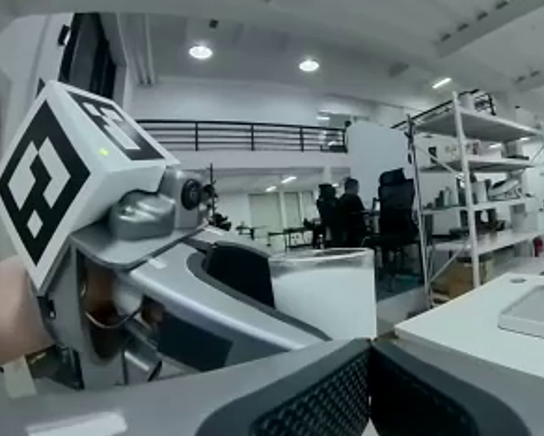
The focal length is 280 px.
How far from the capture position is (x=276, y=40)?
18.743 ft

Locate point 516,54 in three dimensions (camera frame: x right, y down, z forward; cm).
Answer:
(277.7, -206.4, 219.2)

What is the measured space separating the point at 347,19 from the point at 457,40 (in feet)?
3.834

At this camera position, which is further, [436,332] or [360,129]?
[360,129]

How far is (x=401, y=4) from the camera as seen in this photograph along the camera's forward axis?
6.100 feet

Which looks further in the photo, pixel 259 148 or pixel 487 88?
pixel 259 148

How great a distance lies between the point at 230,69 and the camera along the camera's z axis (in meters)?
6.915

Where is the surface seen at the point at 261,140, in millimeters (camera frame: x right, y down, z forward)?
(-326, -2037, 7562)

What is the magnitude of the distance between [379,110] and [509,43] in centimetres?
606.4

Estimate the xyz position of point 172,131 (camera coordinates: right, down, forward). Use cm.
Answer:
(-254.0, -208.5, 713.9)

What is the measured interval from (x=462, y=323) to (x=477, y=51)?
11.135 feet

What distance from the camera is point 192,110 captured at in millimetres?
7225

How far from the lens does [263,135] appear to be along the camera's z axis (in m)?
7.578

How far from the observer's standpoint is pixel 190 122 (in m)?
7.151

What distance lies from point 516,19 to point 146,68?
725.9 cm

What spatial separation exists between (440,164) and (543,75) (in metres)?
2.759

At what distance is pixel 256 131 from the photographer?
7.536m

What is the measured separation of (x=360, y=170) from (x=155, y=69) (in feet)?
19.470

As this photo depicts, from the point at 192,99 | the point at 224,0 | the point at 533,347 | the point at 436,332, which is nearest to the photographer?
the point at 533,347

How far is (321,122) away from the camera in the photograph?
7.880 metres

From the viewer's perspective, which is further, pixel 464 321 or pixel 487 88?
pixel 487 88

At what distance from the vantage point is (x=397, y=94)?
22.444ft

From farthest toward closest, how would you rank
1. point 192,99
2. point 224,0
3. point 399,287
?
point 192,99 > point 399,287 > point 224,0
